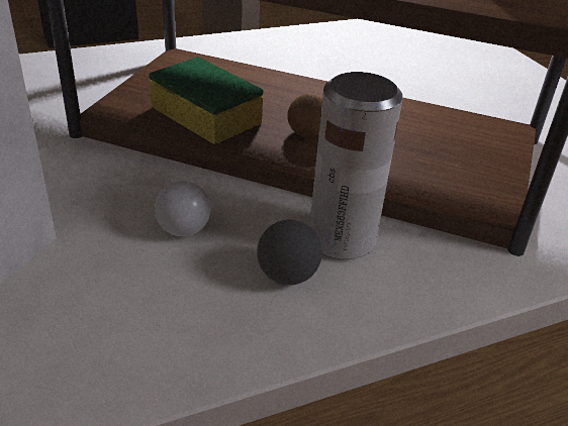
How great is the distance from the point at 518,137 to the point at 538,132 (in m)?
0.03

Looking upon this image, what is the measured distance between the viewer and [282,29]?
856 millimetres

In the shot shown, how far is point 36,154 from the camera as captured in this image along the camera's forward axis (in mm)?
449

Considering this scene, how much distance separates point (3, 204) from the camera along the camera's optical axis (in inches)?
17.07

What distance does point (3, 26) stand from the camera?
0.39 m

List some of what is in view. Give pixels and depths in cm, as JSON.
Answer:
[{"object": "can", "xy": [354, 162], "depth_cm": 43.7}, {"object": "ball", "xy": [182, 208], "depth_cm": 47.8}, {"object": "sponge", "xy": [206, 99], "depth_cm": 57.3}]

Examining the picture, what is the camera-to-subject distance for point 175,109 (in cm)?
60.1

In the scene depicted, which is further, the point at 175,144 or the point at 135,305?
the point at 175,144

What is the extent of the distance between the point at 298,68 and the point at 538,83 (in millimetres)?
284

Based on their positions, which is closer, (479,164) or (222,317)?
(222,317)

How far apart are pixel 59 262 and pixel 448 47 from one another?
0.58 metres

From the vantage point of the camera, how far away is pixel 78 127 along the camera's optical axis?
1.992 ft

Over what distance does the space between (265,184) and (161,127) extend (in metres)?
0.12

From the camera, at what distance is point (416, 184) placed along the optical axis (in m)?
0.55

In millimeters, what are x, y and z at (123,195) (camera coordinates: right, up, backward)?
(-135, 15, -545)

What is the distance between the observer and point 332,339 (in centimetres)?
43.0

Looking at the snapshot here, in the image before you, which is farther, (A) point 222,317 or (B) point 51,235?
(B) point 51,235

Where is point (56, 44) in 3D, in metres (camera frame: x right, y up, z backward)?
(-0.196, 0.144, -0.557)
